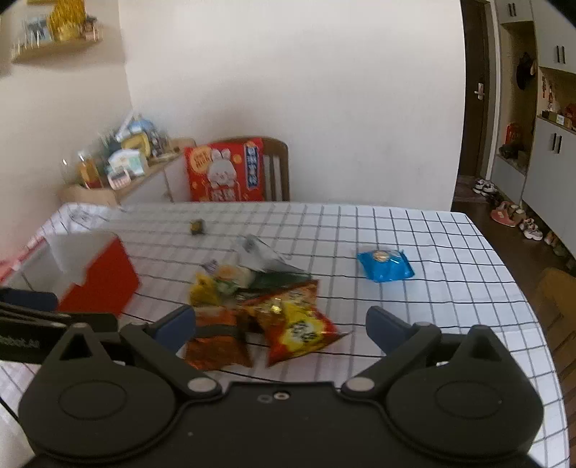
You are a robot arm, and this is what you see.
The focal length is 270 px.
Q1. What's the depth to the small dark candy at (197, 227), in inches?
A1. Approximately 21.7 in.

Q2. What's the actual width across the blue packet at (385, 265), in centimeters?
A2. Approximately 5.2 cm.

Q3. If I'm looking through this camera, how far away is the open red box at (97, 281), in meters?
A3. Approximately 0.331 m.

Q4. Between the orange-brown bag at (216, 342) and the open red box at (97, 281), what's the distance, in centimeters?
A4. Approximately 21.7 cm.

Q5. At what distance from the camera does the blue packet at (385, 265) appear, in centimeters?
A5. Approximately 41.6 cm.

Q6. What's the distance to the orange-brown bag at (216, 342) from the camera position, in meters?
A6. Approximately 0.283 m.

